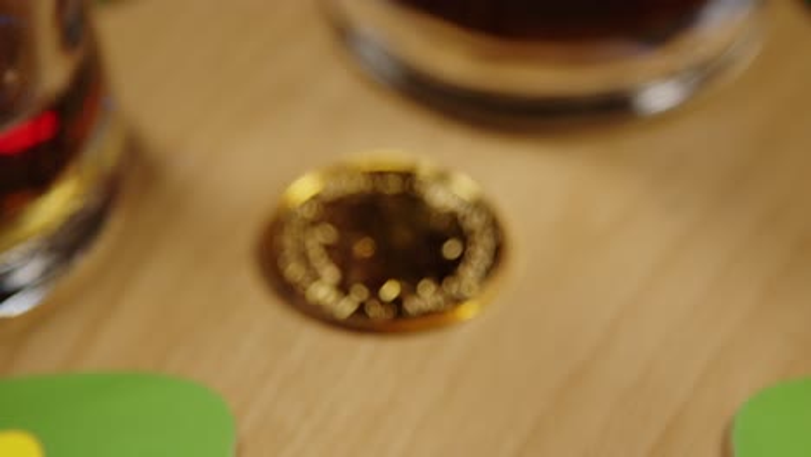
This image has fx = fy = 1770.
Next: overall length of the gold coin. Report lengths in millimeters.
39 mm
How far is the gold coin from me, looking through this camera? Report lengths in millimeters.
285 mm
